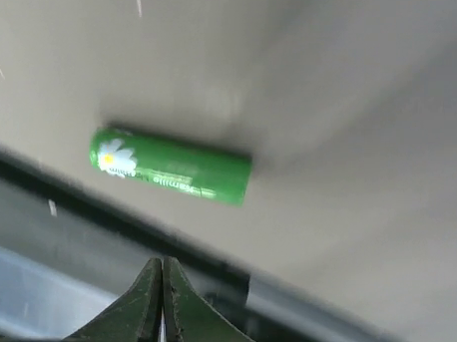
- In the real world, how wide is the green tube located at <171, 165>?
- 2.3 centimetres.
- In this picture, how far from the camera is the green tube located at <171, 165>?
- 16.9 centimetres.
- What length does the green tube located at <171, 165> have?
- 7.3 centimetres.
